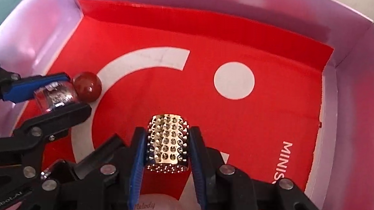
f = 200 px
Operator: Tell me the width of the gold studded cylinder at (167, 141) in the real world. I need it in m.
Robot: about 0.022 m
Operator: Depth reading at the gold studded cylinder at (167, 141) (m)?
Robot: about 0.104 m
